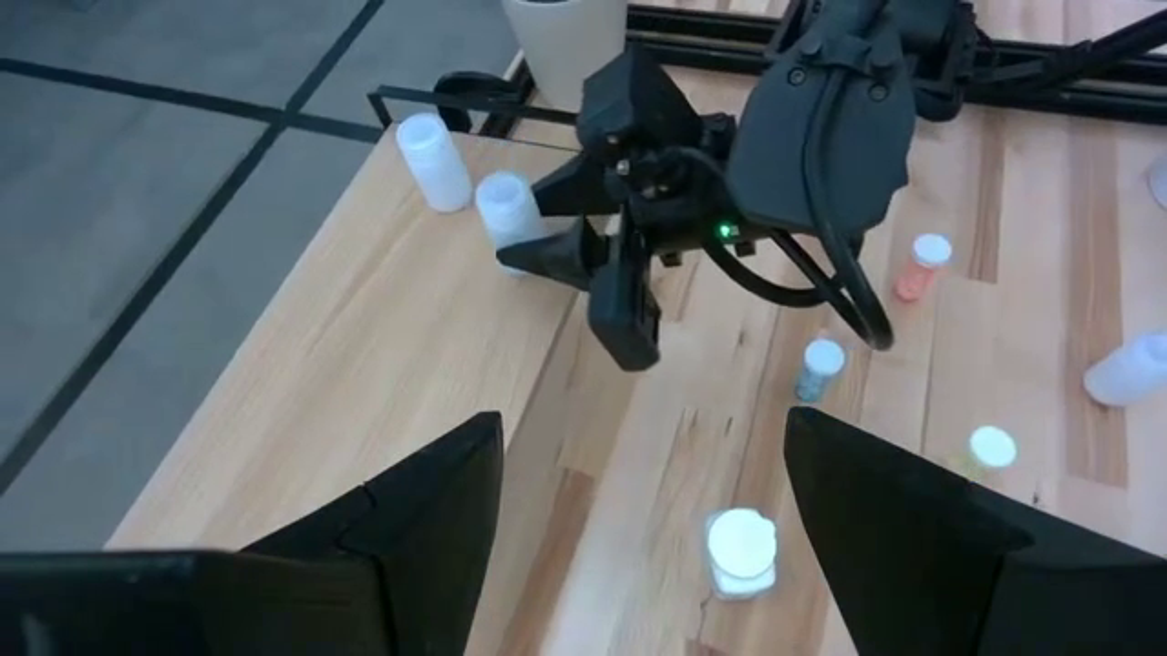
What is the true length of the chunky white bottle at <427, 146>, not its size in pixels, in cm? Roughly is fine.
7

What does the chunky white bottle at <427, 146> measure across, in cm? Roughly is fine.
3

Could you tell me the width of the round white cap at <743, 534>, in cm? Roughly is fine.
4

